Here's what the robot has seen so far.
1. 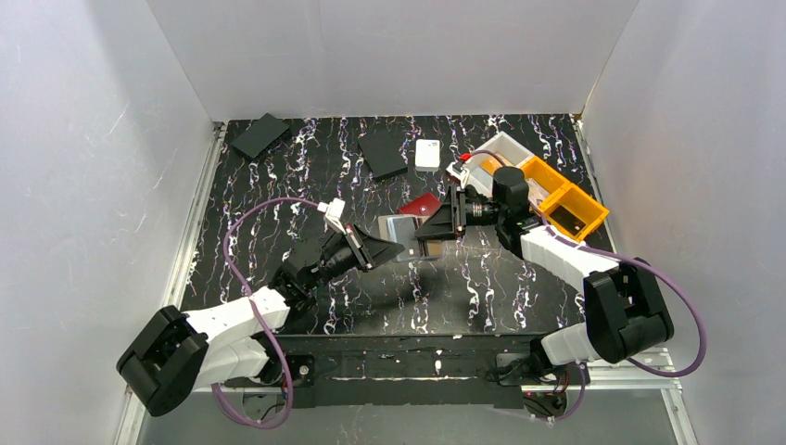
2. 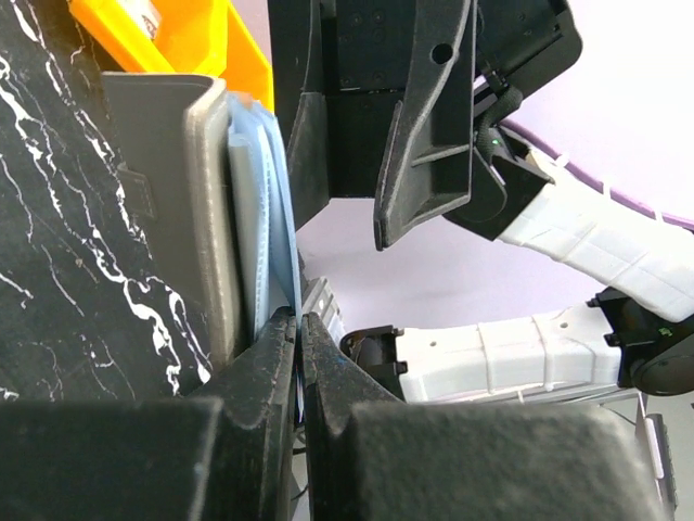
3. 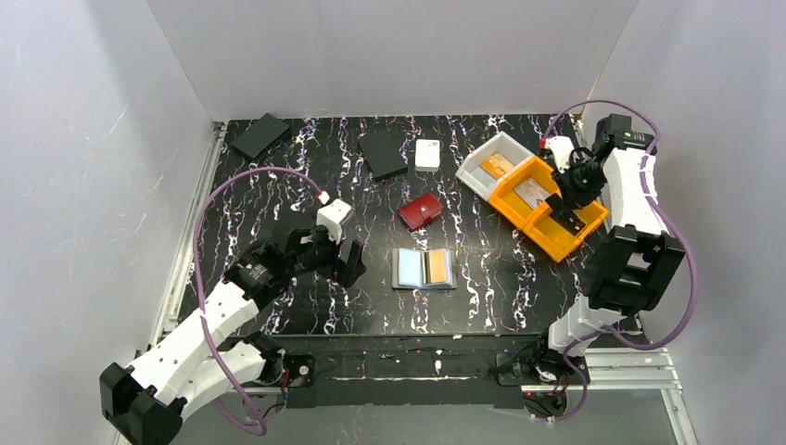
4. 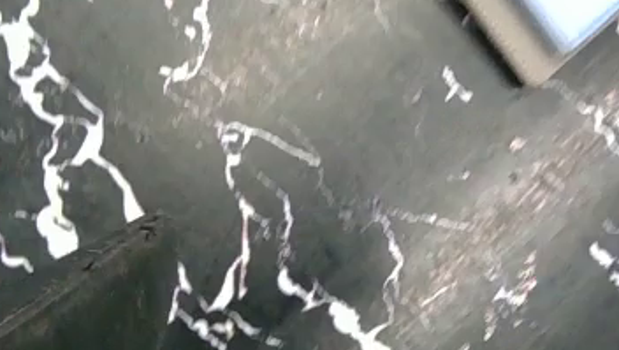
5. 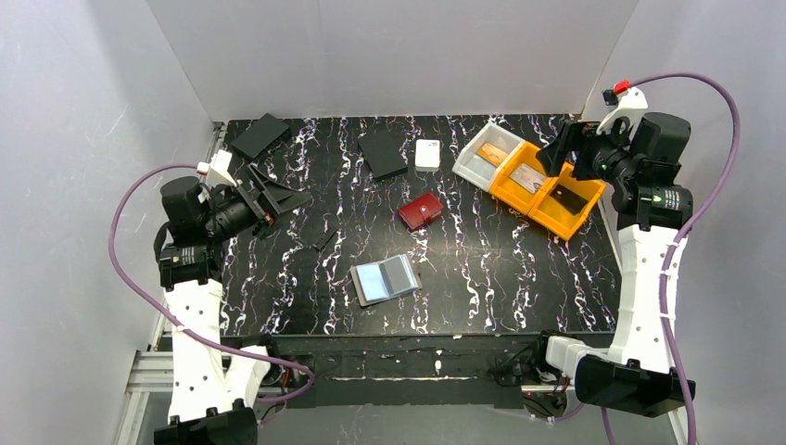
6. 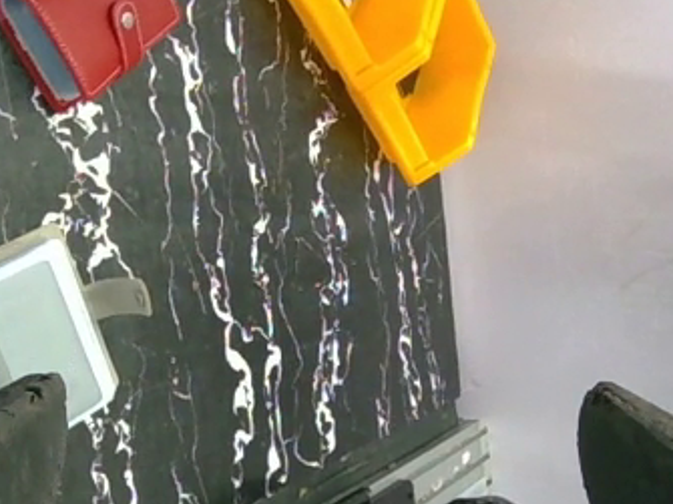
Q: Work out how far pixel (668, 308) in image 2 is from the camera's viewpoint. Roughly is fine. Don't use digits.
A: thirty-nine centimetres
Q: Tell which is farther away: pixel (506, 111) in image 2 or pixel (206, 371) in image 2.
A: pixel (206, 371) in image 2
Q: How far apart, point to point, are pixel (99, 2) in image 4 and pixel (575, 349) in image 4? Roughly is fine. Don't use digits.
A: twenty-three centimetres
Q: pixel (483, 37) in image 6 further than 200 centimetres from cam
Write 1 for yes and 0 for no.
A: 0
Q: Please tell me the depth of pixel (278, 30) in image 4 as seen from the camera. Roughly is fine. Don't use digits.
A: thirty centimetres
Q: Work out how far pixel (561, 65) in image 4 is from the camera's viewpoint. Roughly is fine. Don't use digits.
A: thirty centimetres
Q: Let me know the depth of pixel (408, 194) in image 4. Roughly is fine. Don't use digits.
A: thirty centimetres
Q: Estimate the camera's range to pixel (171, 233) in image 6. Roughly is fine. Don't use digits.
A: fifty-seven centimetres
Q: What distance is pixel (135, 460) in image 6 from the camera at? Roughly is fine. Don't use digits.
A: fifty-three centimetres
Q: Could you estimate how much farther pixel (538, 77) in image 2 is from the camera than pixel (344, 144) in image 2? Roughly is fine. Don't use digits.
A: six centimetres
